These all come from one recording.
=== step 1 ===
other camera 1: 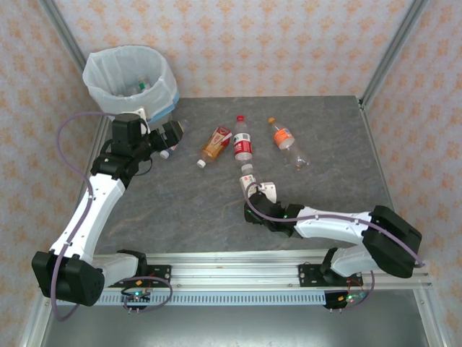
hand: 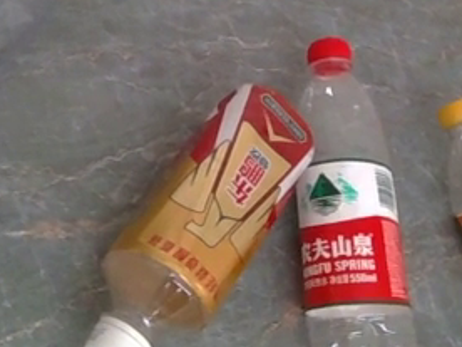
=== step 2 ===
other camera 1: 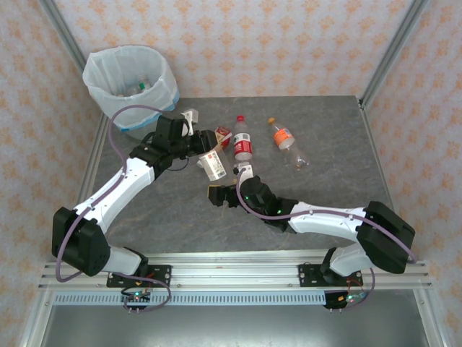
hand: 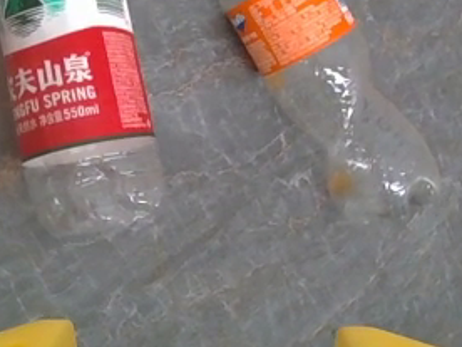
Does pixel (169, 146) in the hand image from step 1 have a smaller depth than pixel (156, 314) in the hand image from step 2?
no
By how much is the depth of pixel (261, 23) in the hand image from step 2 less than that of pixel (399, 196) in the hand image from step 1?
12.2 cm
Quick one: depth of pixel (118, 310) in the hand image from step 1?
33.3 cm
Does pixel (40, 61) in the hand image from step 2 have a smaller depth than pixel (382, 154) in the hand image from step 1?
yes
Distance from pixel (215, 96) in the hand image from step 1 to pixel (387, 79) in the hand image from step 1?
18.1 cm
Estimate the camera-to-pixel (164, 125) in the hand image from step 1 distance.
42.8 cm
